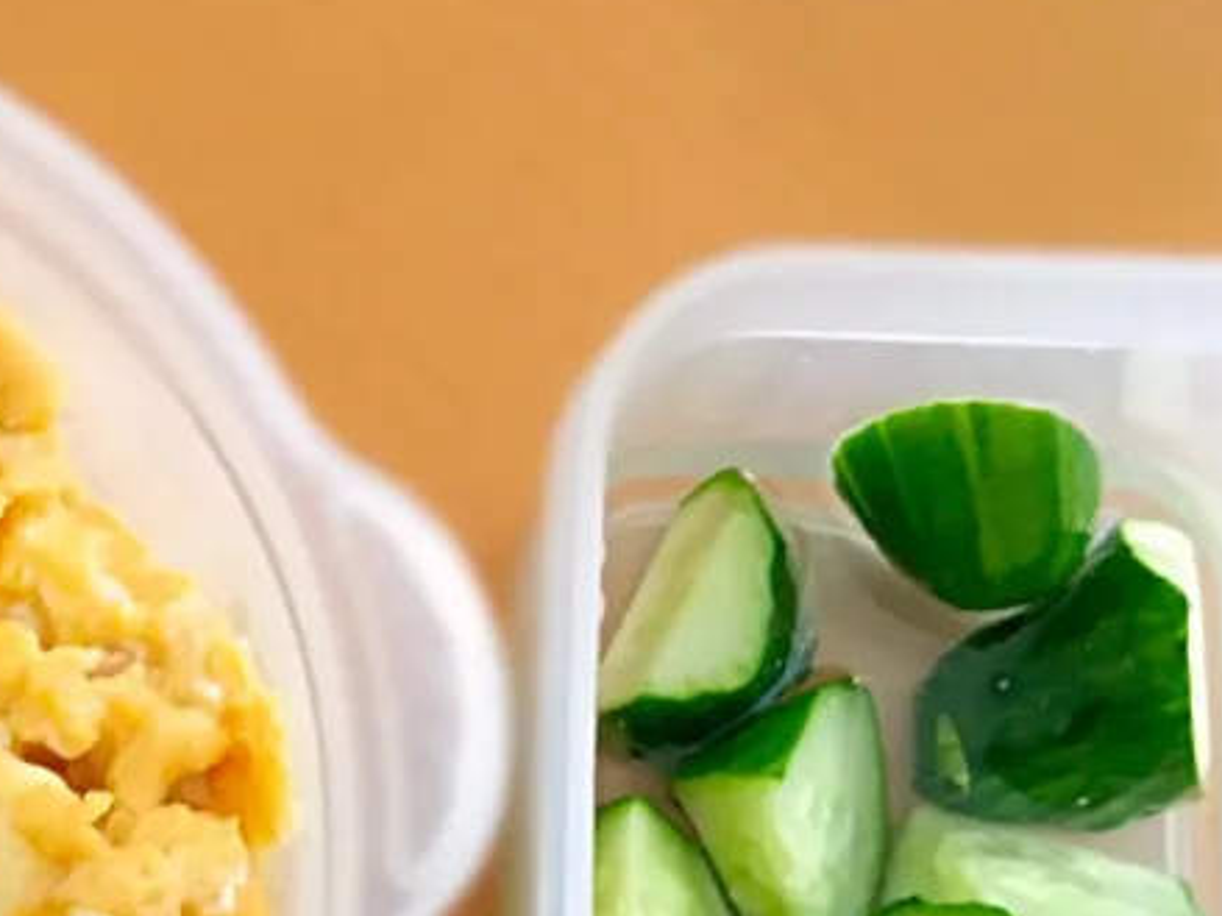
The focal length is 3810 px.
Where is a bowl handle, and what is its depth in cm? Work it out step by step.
Pixel: (424, 694)
Edge pixels: (385, 477), (446, 906)
Span in the image = √((446 - 385)² + (906 - 477)²) = 433 px
Real span ≈ 3.8 cm
Distance = focal length × real span / span in the image = 3810 × 3.8 / 433 = 33.4 cm
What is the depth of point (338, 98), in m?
0.36
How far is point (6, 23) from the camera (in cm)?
36.1
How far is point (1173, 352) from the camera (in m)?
0.35
